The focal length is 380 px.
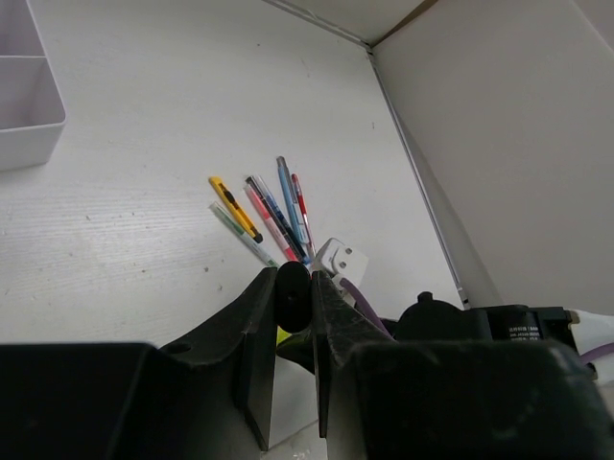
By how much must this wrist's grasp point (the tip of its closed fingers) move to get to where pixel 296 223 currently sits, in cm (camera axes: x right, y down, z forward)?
(-1.3, -3.3, 38.9)

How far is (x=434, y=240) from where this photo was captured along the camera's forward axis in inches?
32.31

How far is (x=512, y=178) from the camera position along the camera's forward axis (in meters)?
0.807

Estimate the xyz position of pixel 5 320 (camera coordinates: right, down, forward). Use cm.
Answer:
(-24.3, 6.8, 29.6)

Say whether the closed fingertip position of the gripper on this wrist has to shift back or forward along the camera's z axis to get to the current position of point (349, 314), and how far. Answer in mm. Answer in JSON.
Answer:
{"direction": "back", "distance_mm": 54}

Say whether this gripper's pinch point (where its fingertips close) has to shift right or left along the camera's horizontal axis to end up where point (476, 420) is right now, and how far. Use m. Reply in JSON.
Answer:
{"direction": "right", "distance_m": 0.019}

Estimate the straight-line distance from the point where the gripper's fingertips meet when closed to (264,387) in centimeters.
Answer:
5.7

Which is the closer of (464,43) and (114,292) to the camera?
(114,292)

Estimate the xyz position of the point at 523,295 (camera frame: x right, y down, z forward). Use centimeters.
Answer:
(46.2, 13.0, 80.6)

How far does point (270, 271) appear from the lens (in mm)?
140

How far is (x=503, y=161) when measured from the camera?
0.818 meters

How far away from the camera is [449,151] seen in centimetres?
89.3

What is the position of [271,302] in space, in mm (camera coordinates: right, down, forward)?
(-12, 20, 114)

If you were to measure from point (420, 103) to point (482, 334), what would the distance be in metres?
0.791

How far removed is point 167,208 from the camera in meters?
0.423

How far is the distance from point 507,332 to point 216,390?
338 millimetres

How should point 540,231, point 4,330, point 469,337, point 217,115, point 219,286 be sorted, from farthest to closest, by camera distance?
1. point 540,231
2. point 217,115
3. point 219,286
4. point 4,330
5. point 469,337

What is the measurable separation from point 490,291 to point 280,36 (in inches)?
27.44

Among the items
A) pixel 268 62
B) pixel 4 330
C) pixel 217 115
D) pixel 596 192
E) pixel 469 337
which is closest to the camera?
pixel 469 337

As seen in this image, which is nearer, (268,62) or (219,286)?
(219,286)

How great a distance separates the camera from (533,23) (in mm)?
768

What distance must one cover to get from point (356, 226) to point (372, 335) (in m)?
0.570

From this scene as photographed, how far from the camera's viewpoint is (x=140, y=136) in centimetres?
43.1

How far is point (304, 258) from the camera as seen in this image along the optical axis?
0.528m

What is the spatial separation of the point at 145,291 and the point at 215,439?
0.350 m

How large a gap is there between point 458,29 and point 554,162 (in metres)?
0.382
